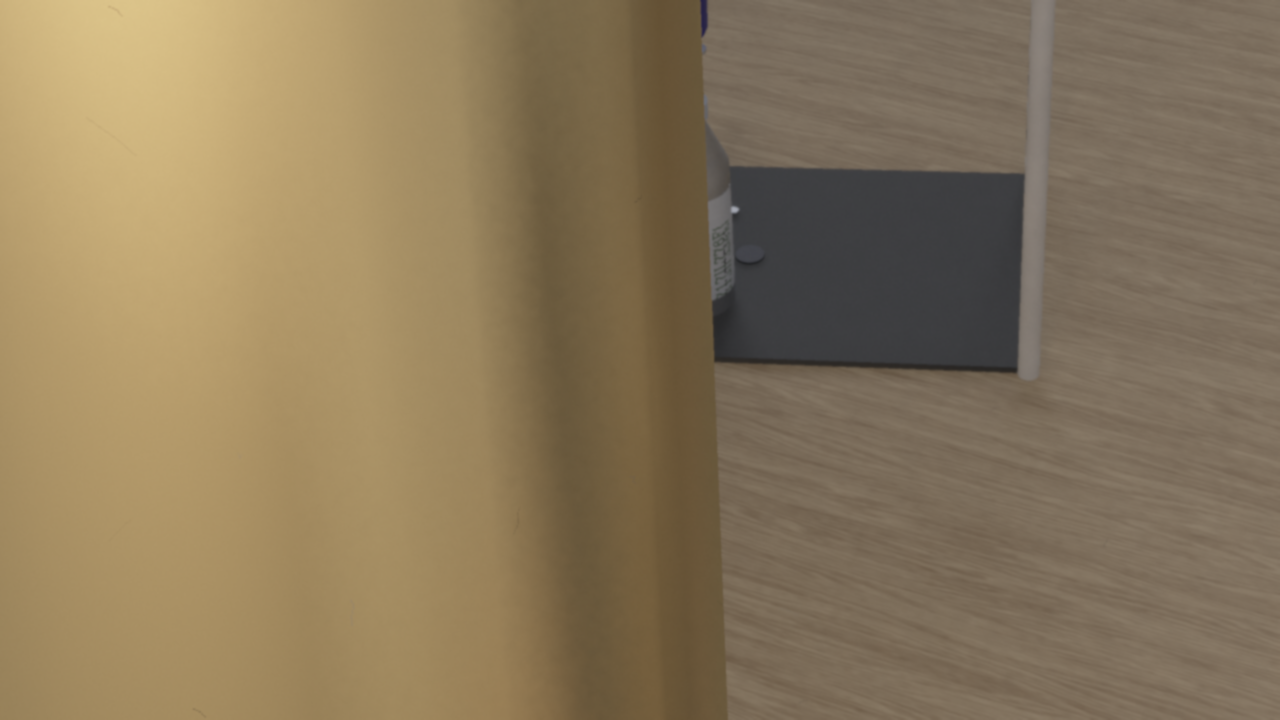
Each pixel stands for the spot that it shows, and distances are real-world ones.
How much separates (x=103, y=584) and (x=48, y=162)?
35 millimetres

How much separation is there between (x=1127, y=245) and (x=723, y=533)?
0.441 m

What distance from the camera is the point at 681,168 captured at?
227 mm

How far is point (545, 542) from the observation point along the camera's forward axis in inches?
8.60

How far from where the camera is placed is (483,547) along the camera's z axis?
214 mm

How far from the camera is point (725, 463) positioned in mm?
1850

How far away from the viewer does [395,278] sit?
20.4 cm

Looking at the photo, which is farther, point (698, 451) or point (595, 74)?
point (698, 451)

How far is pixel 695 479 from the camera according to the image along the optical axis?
0.238 m

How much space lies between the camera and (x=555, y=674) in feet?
0.731

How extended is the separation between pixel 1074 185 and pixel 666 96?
1903 millimetres

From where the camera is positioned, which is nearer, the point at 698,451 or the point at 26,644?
the point at 26,644

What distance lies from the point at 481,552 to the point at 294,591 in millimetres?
15

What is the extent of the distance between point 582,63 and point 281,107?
26 millimetres

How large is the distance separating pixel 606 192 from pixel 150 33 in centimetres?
4.0

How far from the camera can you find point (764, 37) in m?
2.292

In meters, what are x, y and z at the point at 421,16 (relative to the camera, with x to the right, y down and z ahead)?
(-0.016, -0.026, 0.198)

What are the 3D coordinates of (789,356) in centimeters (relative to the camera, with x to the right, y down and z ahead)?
(10.9, -0.3, 193.2)

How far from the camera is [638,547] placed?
0.744ft

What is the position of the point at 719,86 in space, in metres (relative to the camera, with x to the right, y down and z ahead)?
(0.067, -0.231, 2.235)
